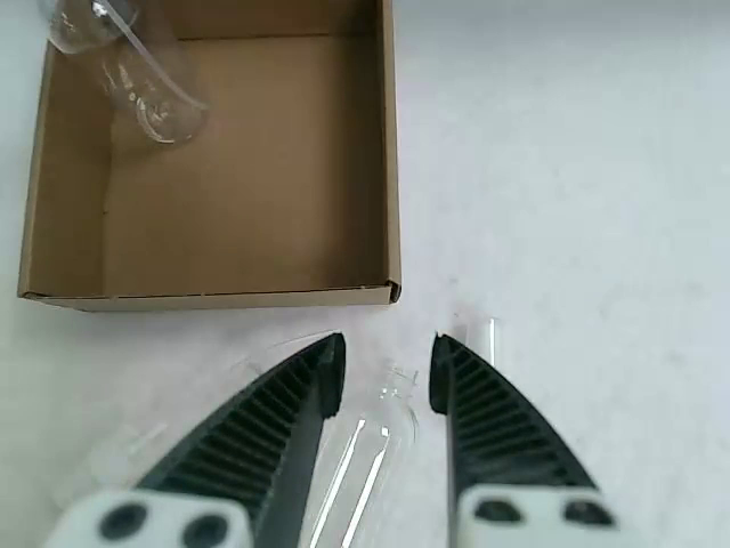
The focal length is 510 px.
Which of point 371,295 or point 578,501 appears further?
point 371,295

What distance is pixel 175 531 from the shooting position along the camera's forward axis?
0.234 feet

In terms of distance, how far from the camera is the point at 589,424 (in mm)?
250

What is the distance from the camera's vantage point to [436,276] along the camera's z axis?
0.265 meters

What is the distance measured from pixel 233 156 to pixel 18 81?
0.129m

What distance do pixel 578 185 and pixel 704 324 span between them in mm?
95

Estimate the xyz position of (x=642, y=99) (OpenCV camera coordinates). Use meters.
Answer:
(0.152, -0.099, 0.292)

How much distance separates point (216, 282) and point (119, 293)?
50mm

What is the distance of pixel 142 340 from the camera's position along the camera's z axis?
0.833 feet

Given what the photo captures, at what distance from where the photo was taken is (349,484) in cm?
24.3

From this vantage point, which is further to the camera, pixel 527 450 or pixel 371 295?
pixel 371 295

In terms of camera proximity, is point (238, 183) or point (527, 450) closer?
point (527, 450)

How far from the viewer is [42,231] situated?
234 millimetres

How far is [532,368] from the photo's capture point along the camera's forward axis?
10.02 inches

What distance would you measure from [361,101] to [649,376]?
0.210 metres

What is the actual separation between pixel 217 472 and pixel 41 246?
196 millimetres

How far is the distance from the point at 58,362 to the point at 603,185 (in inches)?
11.51

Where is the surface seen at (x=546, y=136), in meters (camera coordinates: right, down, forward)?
(0.096, -0.076, 0.285)

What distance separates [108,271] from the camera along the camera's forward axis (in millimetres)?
270

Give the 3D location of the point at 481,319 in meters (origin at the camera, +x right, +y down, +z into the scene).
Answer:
(0.054, 0.023, 0.260)

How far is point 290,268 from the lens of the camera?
0.270 metres
